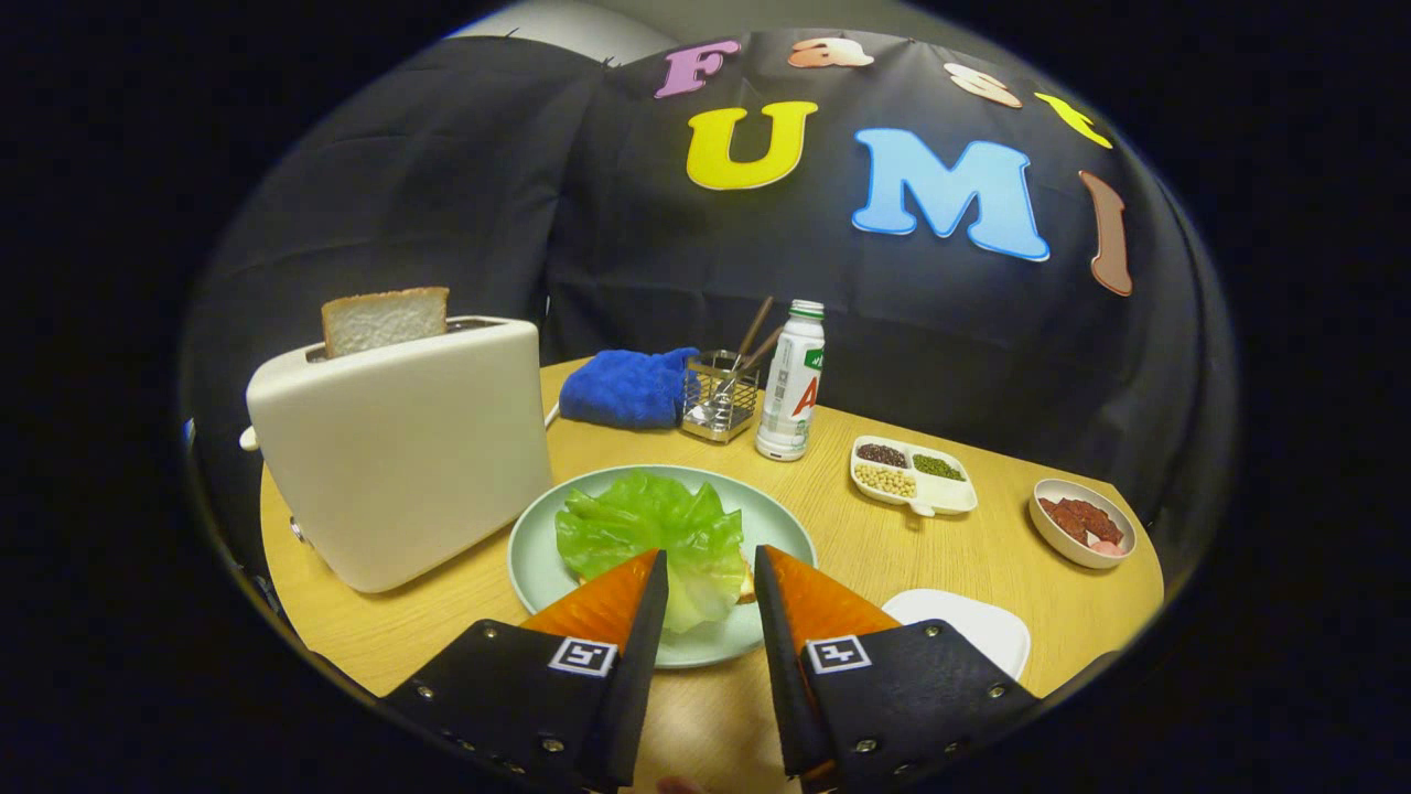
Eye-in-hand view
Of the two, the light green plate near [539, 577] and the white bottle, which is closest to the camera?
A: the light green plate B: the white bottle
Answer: A
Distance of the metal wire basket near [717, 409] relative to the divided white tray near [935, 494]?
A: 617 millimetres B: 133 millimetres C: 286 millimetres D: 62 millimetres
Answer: C
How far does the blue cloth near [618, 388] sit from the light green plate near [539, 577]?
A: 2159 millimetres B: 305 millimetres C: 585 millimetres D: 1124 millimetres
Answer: B
